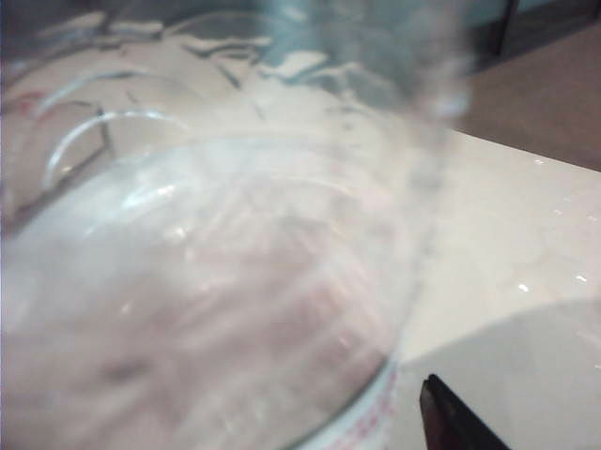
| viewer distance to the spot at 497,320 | 203 mm |
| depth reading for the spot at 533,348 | 191 mm |
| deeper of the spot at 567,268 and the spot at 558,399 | The spot at 567,268 |
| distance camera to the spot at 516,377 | 182 mm |
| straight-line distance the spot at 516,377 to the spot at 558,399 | 17 mm |
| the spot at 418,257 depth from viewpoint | 234 mm |
